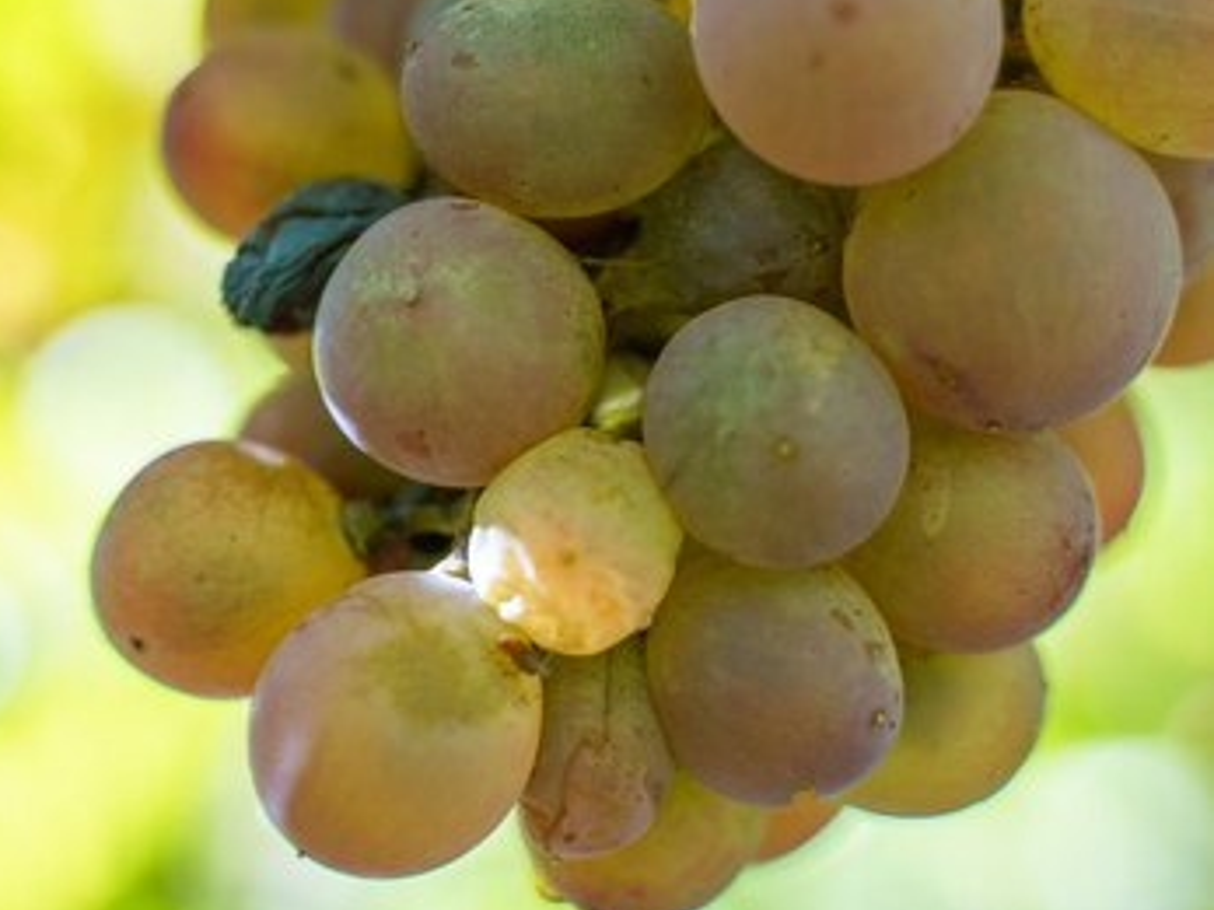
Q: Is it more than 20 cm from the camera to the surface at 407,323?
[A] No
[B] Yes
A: [A] No
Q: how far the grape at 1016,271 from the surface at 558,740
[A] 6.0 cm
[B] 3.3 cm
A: [B] 3.3 cm
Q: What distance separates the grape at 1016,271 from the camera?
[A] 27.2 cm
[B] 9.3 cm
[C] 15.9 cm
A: [C] 15.9 cm
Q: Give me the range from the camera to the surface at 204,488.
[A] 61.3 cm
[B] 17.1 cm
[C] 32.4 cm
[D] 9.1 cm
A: [B] 17.1 cm
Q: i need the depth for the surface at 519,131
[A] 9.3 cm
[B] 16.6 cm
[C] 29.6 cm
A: [B] 16.6 cm
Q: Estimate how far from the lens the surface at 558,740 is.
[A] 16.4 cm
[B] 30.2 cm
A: [A] 16.4 cm
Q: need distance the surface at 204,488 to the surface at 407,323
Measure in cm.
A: 1.8 cm
